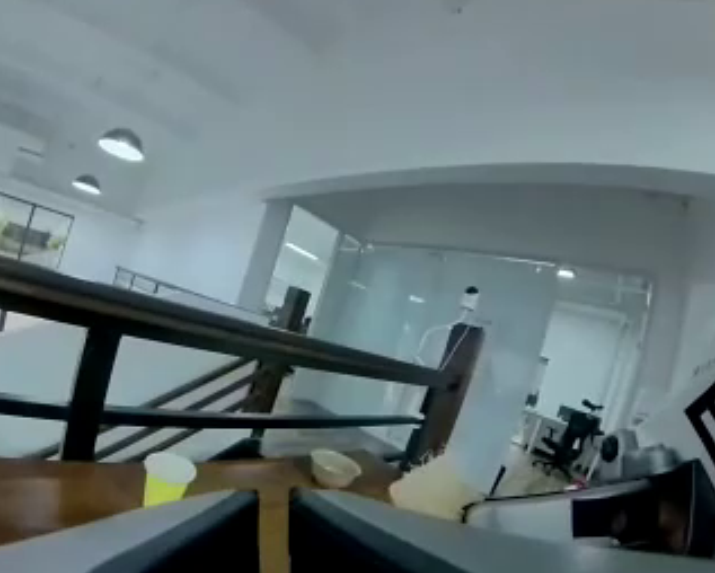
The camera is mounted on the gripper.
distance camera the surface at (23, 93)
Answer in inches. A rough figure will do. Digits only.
112
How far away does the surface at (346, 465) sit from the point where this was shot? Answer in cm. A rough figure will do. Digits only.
73
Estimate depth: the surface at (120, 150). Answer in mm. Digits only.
3363
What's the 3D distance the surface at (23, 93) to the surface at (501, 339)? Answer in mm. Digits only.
6763
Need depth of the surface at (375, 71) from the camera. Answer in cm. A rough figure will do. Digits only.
303
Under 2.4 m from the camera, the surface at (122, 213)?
Nope.
